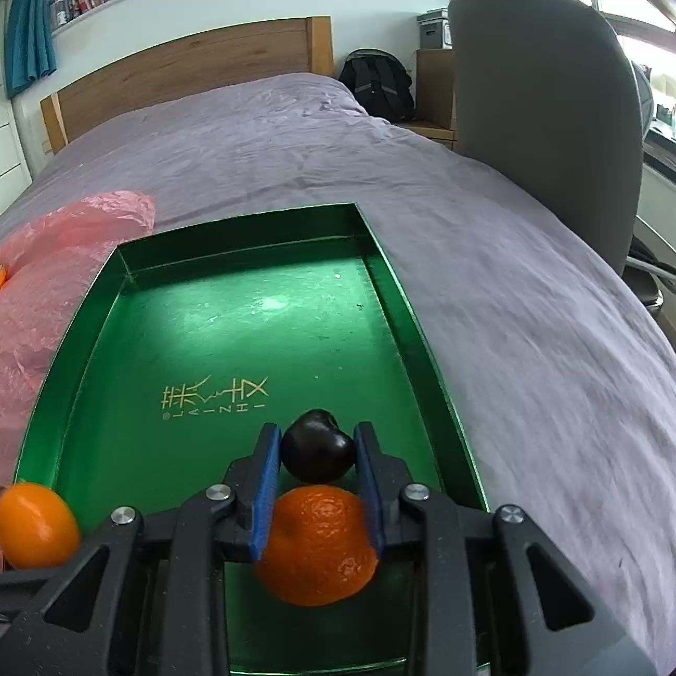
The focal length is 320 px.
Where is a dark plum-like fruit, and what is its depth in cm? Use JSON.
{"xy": [316, 453], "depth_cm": 11.1}
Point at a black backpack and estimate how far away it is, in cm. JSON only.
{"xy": [378, 83], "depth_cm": 105.8}
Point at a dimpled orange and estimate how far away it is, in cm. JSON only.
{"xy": [318, 546], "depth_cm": 8.4}
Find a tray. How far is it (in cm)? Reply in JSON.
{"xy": [201, 343], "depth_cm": 19.3}
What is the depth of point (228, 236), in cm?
25.1
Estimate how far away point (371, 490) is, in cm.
8.2
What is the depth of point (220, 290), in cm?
22.7
